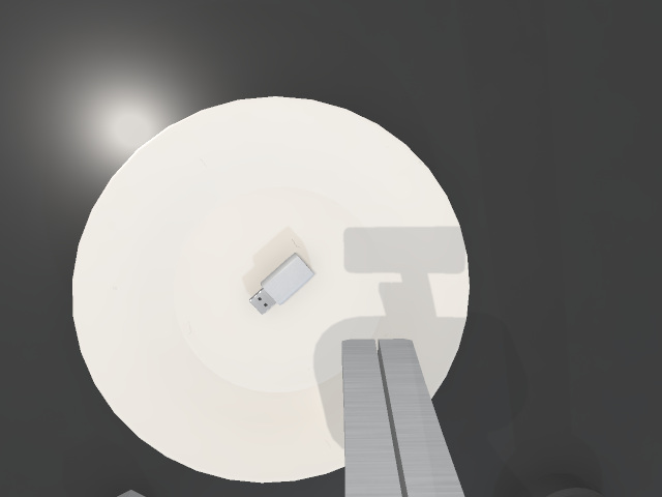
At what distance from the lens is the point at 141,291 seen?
26.3cm

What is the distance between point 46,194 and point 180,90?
0.319ft

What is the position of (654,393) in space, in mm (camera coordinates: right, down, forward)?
(251, 113, 348)

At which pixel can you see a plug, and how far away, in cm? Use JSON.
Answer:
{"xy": [281, 284], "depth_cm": 27.4}

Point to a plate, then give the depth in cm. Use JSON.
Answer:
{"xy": [216, 252], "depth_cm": 27.3}

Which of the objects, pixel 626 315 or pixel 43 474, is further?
pixel 626 315

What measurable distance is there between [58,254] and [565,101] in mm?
336

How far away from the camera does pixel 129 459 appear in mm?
286

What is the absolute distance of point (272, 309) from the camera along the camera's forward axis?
11.16 inches

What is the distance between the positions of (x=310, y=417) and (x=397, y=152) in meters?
0.177

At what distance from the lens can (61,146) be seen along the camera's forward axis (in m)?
0.254

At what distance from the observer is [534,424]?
33.3cm

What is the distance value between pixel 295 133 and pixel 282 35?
0.199 ft

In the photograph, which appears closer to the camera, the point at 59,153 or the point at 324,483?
the point at 59,153

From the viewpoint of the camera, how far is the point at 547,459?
1.113 feet

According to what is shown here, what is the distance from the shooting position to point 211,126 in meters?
0.246

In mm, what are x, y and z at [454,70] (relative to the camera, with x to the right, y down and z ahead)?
(79, -113, 286)

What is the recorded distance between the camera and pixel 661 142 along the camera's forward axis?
0.318 metres

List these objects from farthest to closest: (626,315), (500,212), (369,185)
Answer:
(626,315) → (500,212) → (369,185)
